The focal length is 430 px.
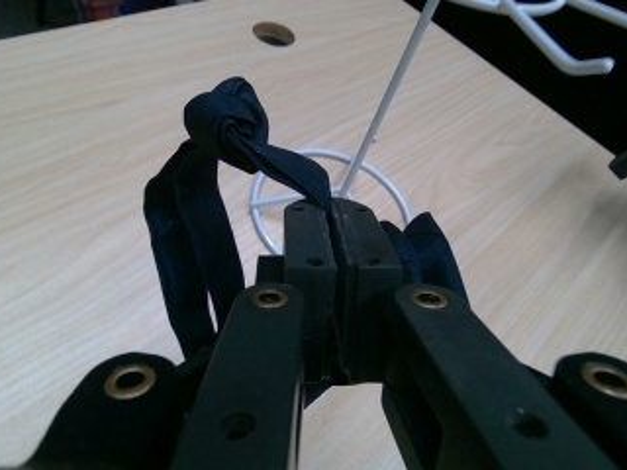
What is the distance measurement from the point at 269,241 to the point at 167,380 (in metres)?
0.256

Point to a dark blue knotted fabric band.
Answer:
(226, 122)

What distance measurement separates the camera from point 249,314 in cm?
7.2

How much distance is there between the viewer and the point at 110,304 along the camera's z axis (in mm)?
261

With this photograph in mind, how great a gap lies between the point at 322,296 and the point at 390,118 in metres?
0.394

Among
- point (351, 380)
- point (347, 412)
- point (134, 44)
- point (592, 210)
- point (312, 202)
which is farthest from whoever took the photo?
point (592, 210)

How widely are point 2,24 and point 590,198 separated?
63.16 inches

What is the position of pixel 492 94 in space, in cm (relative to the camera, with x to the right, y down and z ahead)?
(22.0, -17.3, 53.1)

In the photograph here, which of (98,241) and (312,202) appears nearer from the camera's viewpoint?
(312,202)

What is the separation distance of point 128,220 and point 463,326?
10.96 inches

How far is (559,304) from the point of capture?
1.195 ft

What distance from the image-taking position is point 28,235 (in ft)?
0.889

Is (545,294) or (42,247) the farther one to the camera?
(545,294)

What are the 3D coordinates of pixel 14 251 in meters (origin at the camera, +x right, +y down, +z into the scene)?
(-0.191, 0.011, 0.262)

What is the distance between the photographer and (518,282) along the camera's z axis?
365 millimetres

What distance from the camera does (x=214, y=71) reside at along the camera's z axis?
417 millimetres

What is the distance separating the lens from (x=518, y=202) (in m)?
0.427

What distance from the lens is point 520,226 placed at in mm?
407
